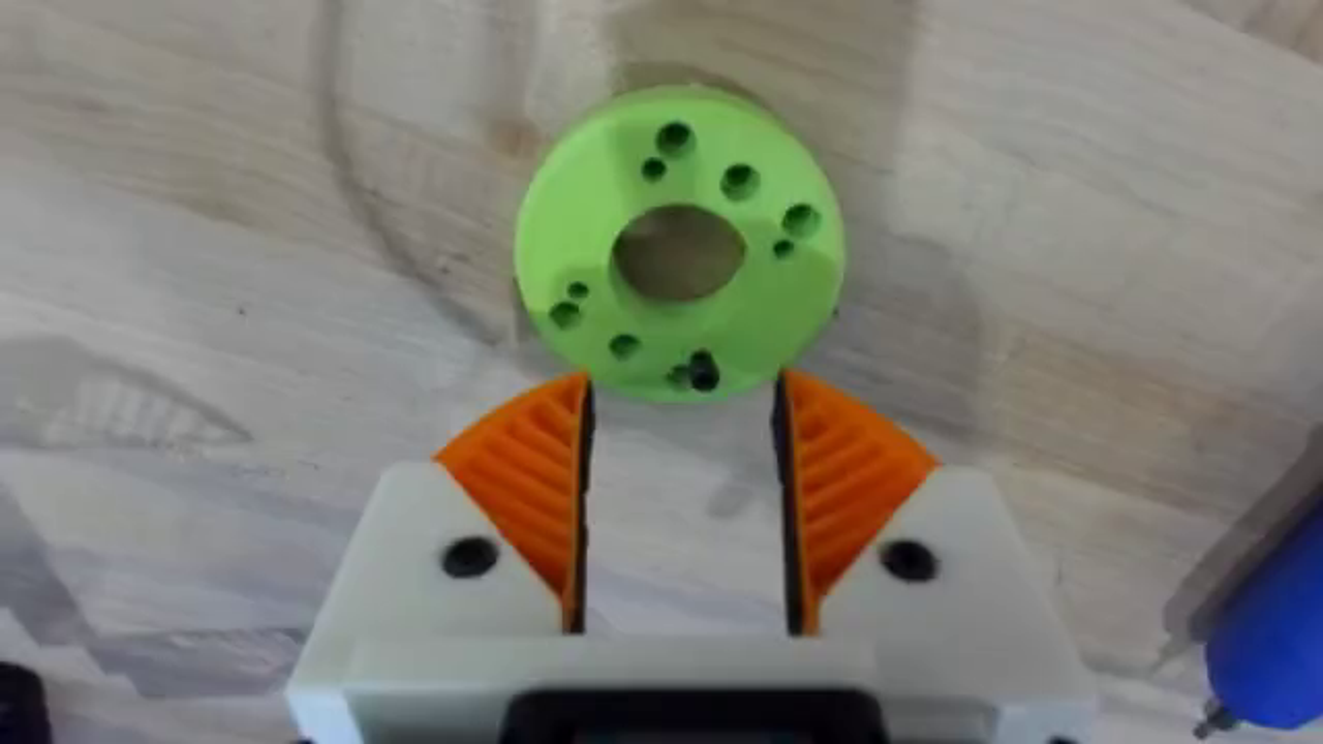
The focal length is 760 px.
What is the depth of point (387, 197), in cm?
21.4
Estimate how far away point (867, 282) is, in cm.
22.7
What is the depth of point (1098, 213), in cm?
21.5
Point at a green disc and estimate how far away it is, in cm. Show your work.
Pixel: (677, 151)
Opposite edges: (565, 134), (790, 359)
Apparent span = sqrt((790 - 565)**2 + (359 - 134)**2) = 318 px
True span ~ 8.7 cm
Depth = focal length * true span / apparent span = 760 * 8.7 / 318 = 20.8 cm
